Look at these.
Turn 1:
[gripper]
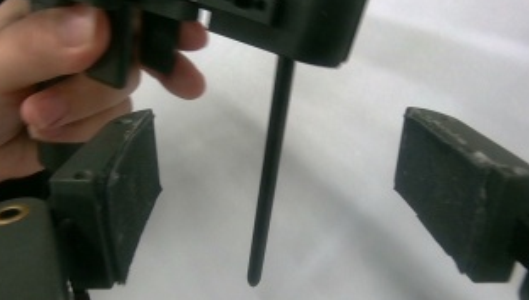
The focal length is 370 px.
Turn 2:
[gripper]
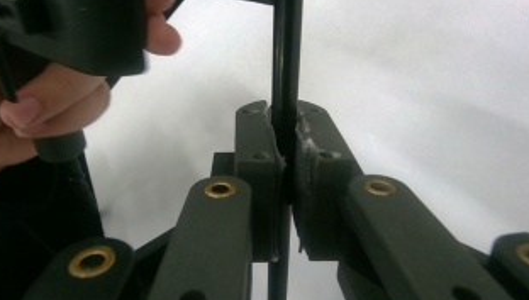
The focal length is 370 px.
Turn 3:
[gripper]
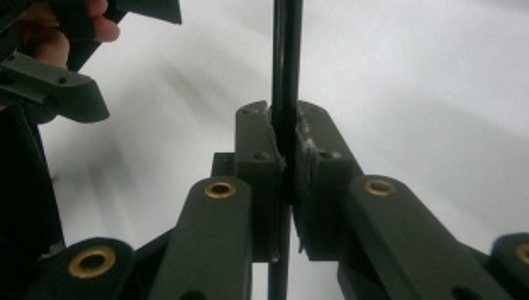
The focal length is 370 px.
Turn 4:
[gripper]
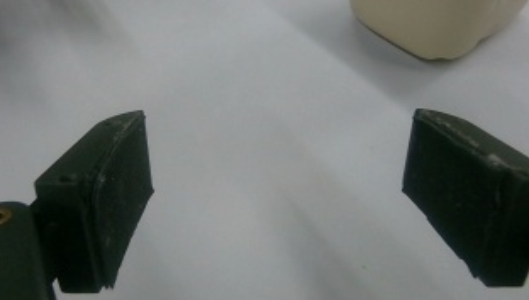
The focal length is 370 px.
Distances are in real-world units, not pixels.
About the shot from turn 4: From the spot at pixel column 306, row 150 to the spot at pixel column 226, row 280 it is 7.6 cm.
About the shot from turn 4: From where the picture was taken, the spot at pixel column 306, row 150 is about 19.4 cm away.
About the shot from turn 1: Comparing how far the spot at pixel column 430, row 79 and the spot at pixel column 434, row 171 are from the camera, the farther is the spot at pixel column 430, row 79.
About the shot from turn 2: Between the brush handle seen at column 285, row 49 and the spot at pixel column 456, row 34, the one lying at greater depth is the spot at pixel column 456, row 34.
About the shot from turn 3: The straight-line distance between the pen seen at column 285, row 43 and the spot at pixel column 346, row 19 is 13.9 cm.
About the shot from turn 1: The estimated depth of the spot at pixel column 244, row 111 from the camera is 25.3 cm.
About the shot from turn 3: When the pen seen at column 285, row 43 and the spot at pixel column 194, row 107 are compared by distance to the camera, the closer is the pen seen at column 285, row 43.
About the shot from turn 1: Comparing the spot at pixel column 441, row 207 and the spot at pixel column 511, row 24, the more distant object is the spot at pixel column 511, row 24.
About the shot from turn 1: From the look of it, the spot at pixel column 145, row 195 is 9.5 cm from the camera.
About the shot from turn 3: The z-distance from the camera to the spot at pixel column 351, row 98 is 18.4 cm.
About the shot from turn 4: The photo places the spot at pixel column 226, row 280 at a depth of 16.3 cm.
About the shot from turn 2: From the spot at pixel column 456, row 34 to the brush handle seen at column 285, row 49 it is 12.1 cm.
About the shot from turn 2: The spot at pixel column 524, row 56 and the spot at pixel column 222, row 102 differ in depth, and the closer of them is the spot at pixel column 524, row 56.
